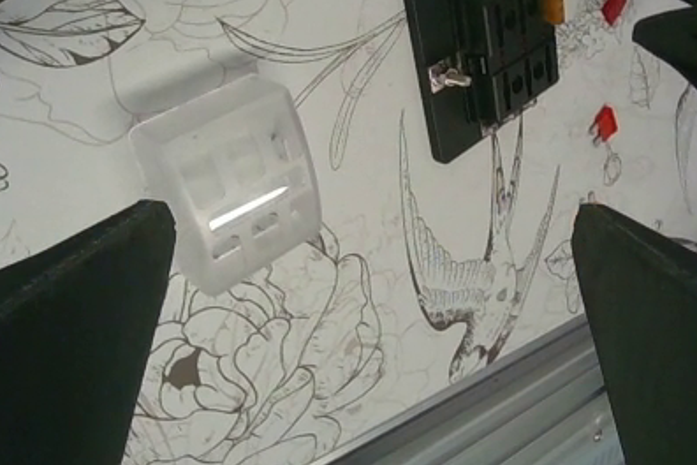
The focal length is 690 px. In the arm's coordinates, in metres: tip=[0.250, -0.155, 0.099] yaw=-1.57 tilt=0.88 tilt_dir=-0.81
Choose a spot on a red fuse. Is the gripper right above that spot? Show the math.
Red fuse: pixel (615, 6)
Spot straight below the gripper: (190, 134)
Error right in the image ≈ 0.258 m
Error up in the image ≈ 0.013 m
Image right, in the arm's axes = (cos(yaw), sin(yaw)) = (cos(-1.57), sin(-1.57)) = (0.001, -1.000)
Image up, in the arm's axes = (-sin(yaw), cos(yaw)) = (1.000, 0.001)
Move = error right * image right + error up * image up = 0.258 * (0.001, -1.000) + 0.013 * (1.000, 0.001) = (0.013, -0.258) m
New position = tip + move = (0.250, -0.155) + (0.013, -0.258) = (0.263, -0.413) m
Distance to move = sqrt(0.013^2 + (-0.258)^2) = 0.258 m
Lined up (within 0.02 m)? 0.258 >= 0.02, so no
